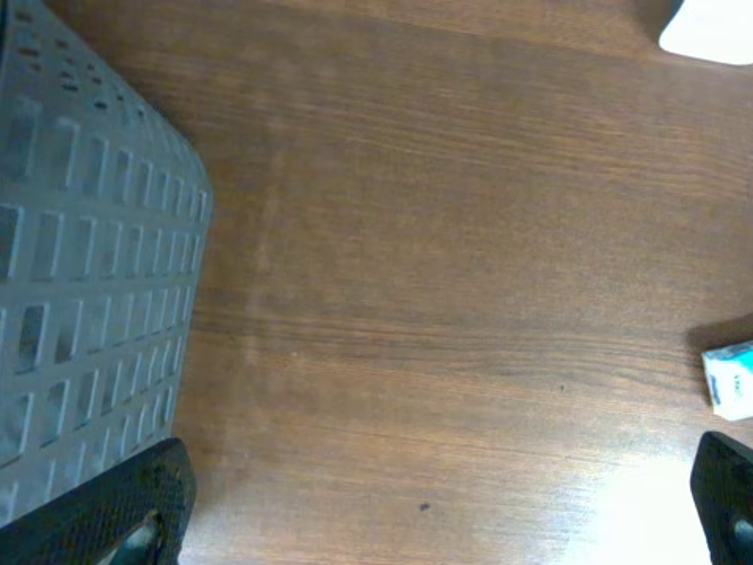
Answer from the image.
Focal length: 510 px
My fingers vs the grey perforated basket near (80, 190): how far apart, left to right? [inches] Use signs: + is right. -6.1
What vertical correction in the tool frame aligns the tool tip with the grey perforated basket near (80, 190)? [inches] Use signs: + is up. 0.5
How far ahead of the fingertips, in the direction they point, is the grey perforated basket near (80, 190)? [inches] 5.5
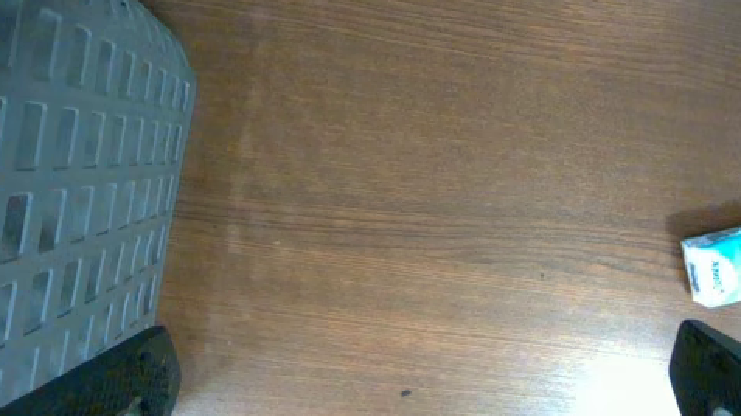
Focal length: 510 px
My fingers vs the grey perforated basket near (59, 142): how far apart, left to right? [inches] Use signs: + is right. -6.3
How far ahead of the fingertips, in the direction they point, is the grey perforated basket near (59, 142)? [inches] 5.1
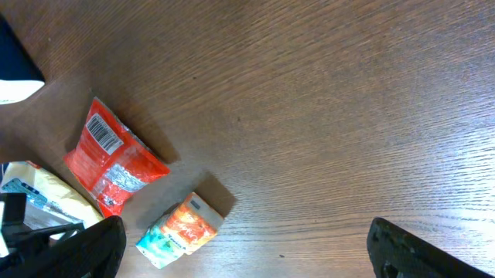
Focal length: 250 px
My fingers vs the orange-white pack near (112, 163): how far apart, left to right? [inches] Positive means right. -6.0
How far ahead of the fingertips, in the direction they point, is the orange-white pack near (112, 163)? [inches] 6.8
